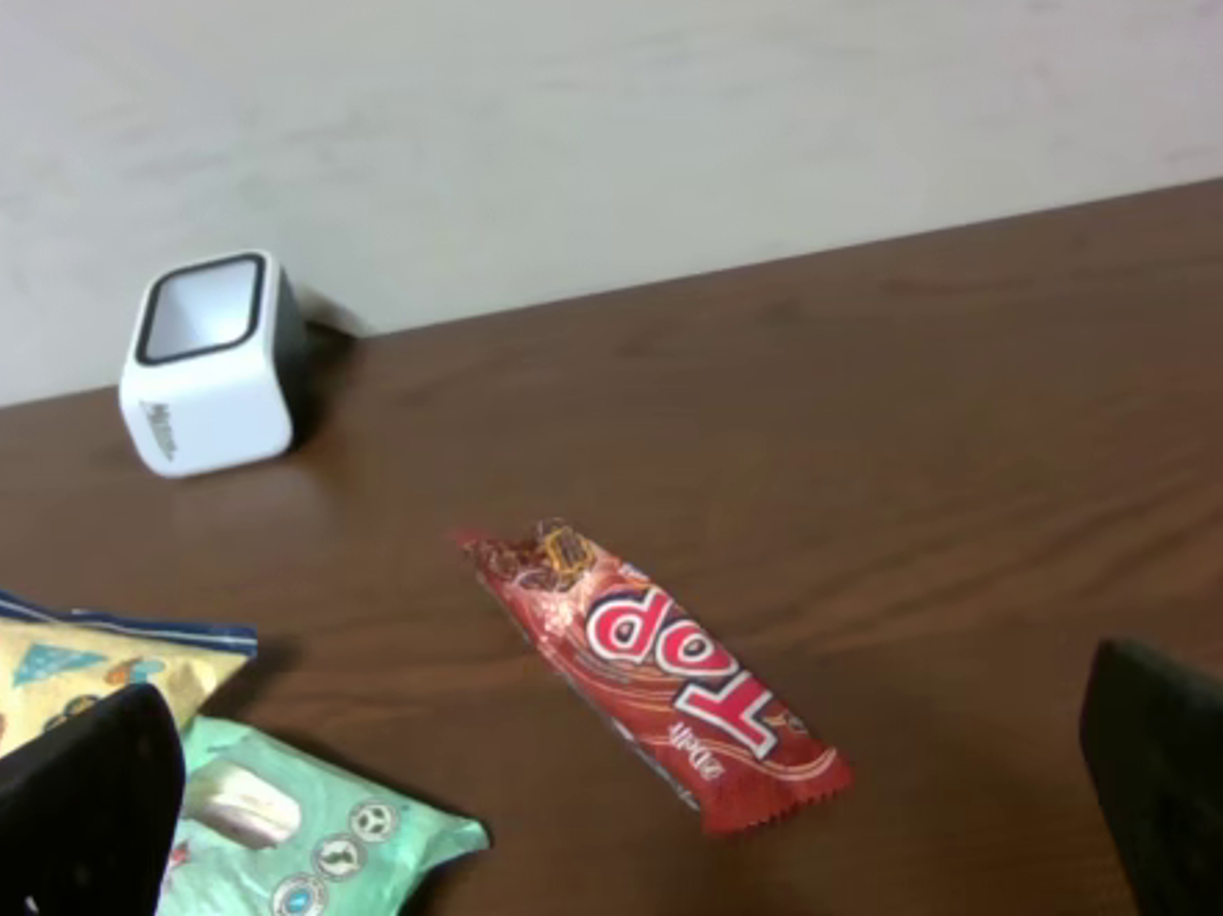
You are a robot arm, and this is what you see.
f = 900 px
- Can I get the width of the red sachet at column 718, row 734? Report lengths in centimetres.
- I'd say 4.3 cm.
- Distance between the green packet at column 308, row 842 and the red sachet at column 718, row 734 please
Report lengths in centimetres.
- 12.2 cm
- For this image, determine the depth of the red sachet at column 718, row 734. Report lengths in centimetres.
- Roughly 27.3 cm.
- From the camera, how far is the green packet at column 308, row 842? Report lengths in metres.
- About 0.251 m from the camera.
